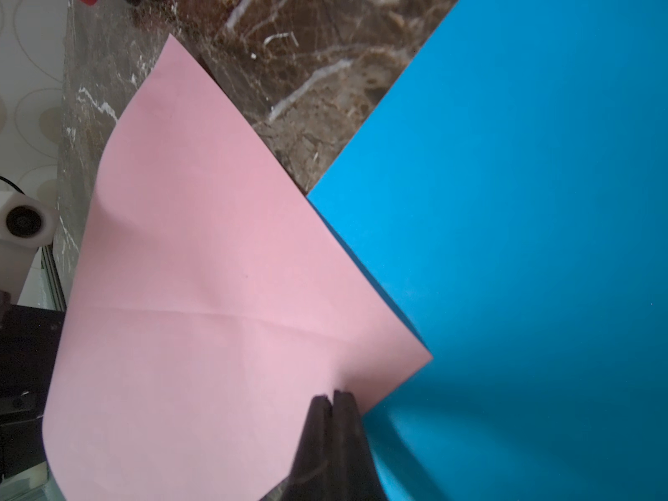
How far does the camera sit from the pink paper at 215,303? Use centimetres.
Roughly 12.4 centimeters.
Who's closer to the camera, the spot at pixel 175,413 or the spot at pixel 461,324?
The spot at pixel 461,324 is closer to the camera.
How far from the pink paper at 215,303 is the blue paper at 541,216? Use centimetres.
It's about 11.9 centimeters.
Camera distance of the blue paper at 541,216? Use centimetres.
Roughly 6.1 centimeters.
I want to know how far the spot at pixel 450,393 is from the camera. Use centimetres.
About 7.5 centimeters from the camera.
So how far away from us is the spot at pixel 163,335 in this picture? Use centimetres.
Around 14.4 centimeters.
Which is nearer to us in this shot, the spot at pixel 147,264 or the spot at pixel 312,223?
That would be the spot at pixel 312,223.
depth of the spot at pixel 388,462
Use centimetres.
8.6 centimeters.
